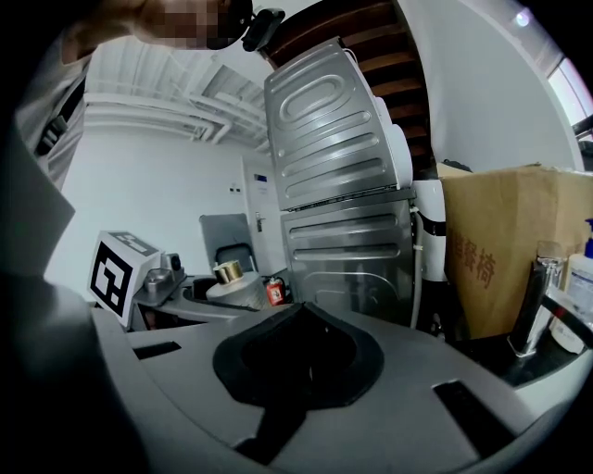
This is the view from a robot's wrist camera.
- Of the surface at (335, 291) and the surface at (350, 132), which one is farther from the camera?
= surface at (335, 291)
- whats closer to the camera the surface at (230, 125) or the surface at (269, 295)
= surface at (269, 295)
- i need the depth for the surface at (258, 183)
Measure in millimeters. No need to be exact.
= 2276
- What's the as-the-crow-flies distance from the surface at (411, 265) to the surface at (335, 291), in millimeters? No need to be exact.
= 283
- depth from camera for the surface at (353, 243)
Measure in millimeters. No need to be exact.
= 450
